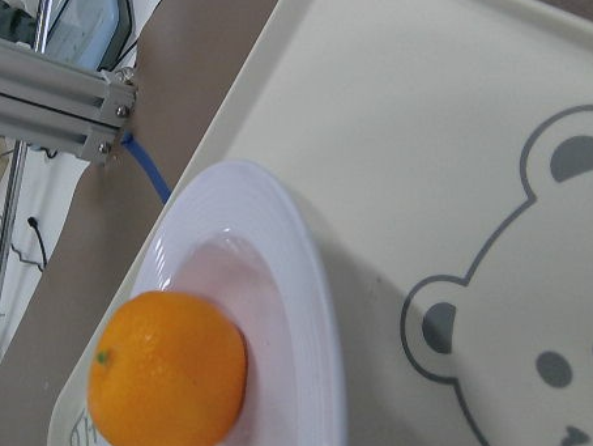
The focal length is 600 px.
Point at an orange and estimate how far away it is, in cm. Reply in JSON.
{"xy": [169, 365], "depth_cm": 19.2}
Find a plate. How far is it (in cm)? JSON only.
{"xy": [231, 242], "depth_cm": 21.9}
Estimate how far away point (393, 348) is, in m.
0.215
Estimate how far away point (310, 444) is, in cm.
14.6
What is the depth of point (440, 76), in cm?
22.9
